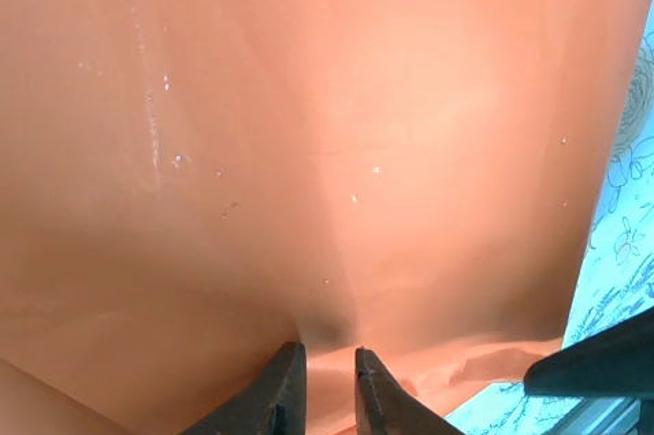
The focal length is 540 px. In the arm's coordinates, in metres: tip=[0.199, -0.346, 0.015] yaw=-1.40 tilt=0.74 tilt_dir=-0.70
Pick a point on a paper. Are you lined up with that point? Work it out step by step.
Paper: at (301, 164)
Spot straight below the gripper: (325, 354)
Offset right in the picture ~ -0.008 m
Offset up in the picture ~ 0.054 m
Picture right, in the arm's axes = (cos(yaw), sin(yaw)) = (cos(-1.40), sin(-1.40)) = (0.170, -0.985)
Picture up, in the arm's axes = (-sin(yaw), cos(yaw)) = (0.985, 0.170)
Move = offset right * picture right + offset up * picture up = -0.008 * (0.170, -0.985) + 0.054 * (0.985, 0.170) = (0.052, 0.017) m
New position = tip + move = (0.199, -0.346) + (0.052, 0.017) = (0.251, -0.329) m
Length of the move = sqrt(0.052**2 + 0.017**2) = 0.055 m
Lined up (within 0.02 m)? 0.055 >= 0.02, so no
